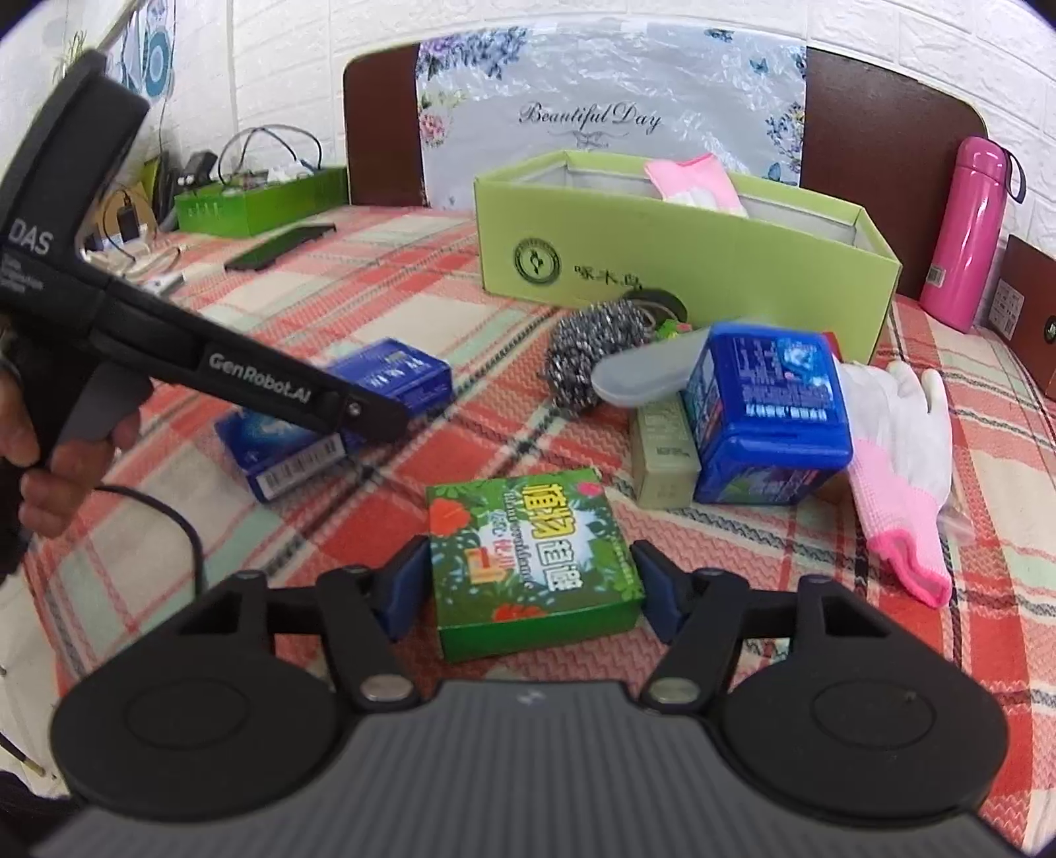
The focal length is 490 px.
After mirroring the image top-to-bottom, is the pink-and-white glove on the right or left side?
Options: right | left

right

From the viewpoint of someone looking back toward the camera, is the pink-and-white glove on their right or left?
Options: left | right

left

